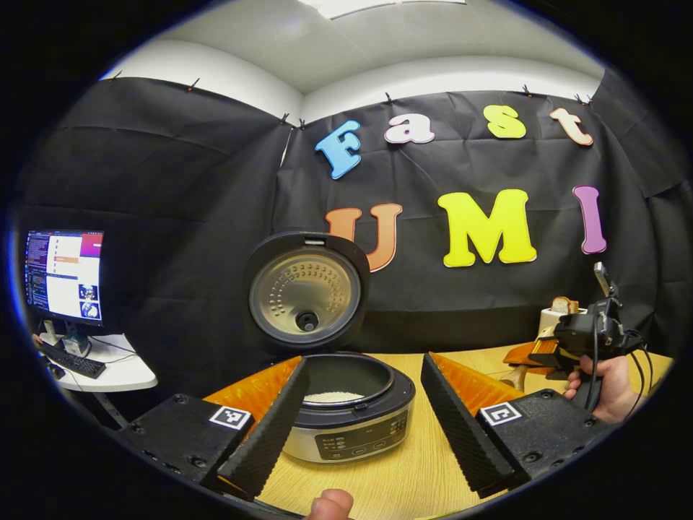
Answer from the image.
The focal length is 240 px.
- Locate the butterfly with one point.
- I can't tell, because I don't see any butterfly.
